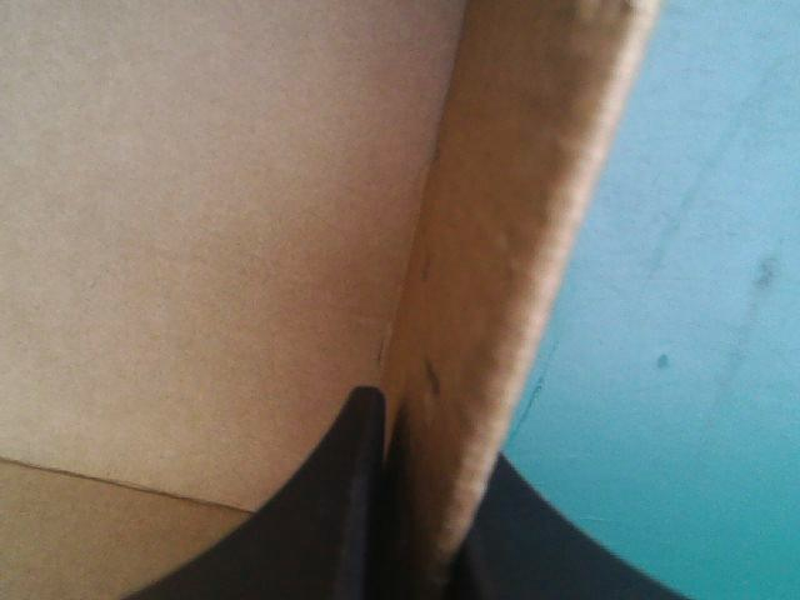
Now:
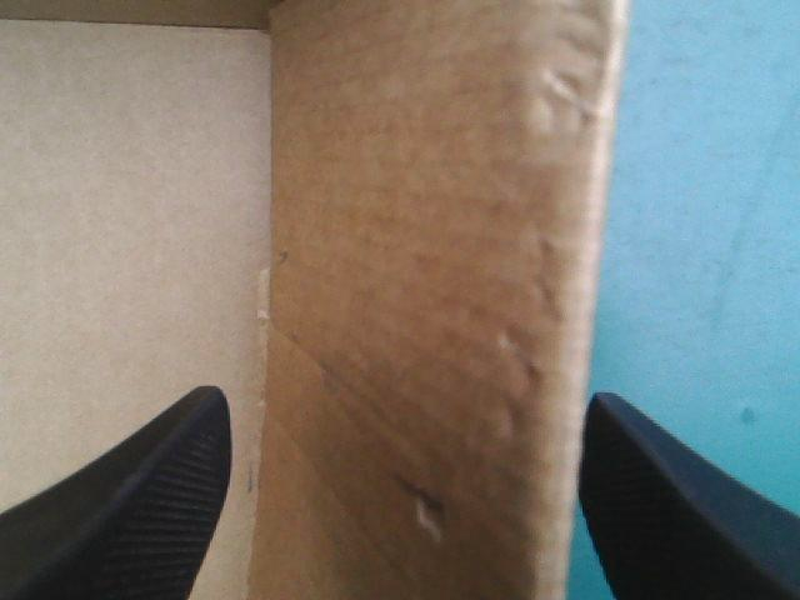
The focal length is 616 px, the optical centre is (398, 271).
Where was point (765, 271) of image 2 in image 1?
[707, 231]
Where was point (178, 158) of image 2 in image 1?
out of view
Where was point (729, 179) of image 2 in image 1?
[694, 137]
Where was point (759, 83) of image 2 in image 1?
[741, 49]
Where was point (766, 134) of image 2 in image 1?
[737, 101]
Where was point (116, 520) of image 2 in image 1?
on the gripper
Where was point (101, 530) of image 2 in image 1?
on the gripper
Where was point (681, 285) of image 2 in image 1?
[630, 232]
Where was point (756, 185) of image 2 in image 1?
[717, 148]
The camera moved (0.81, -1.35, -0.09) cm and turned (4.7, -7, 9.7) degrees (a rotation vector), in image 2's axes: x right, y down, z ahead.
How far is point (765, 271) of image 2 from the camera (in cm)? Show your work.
Match in image 1: (707, 231)
Lens distortion: small
Without the rotation = (707, 231) rotated by (-4.7, 7, -9.7) degrees = (797, 219)
Disparity in y = 219 - 271 = -52 px
Pixels from centre = 219 - 271 = -52 px
Depth = (focal length · move down - pixels from centre · move ahead) / disparity = (616 · (-1.35) - (-52) · (-0.09)) / (-52) = (-831.6 - 4.68) / (-52) = -836.28 / (-52) = 16.1 cm
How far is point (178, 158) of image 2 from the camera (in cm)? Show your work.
Match in image 1: out of view, so can't triangulate
Depth by eye ≈ 17.3 cm
